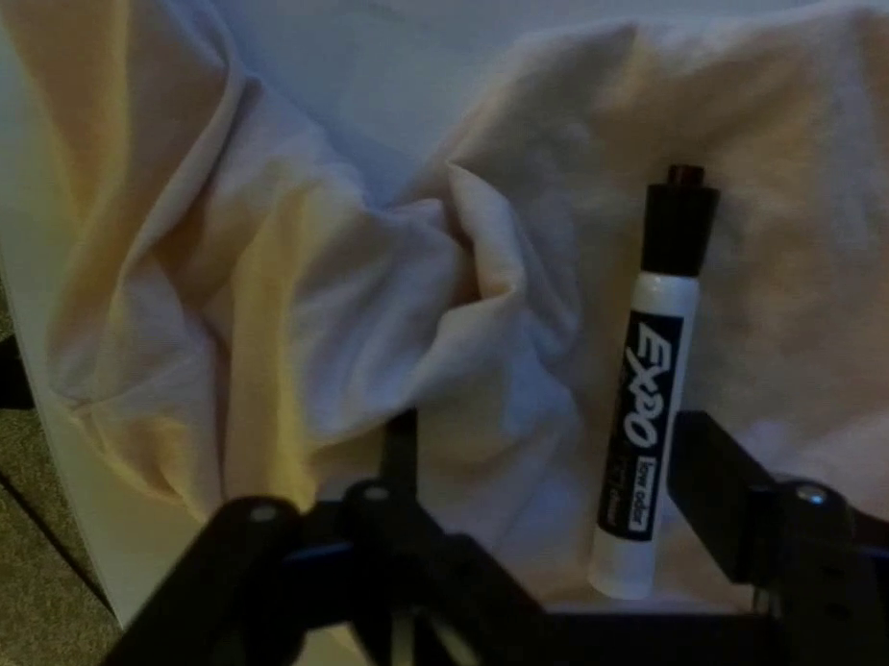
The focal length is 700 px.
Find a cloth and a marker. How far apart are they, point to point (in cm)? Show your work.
Cloth: pixel (288, 308), depth ≈ 16.1 cm
Marker: pixel (681, 203), depth ≈ 18.4 cm
Difference across the image ≈ 10.2 cm
Depth difference = 18.4 − 16.1 = 2.3 cm
Total distance = √(difference across the image² + depth difference²) = √(10.2² + 2.3²) = 10.5 cm
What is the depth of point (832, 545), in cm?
9.6
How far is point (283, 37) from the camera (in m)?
0.193
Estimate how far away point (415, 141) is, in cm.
20.0
